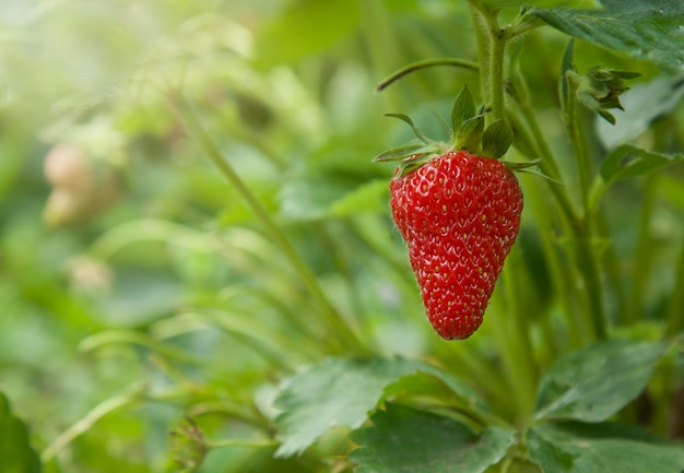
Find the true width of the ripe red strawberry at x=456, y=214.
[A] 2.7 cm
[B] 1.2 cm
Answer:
A
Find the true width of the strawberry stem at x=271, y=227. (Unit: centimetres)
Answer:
0.3 cm
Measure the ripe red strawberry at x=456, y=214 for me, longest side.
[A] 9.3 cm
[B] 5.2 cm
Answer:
B
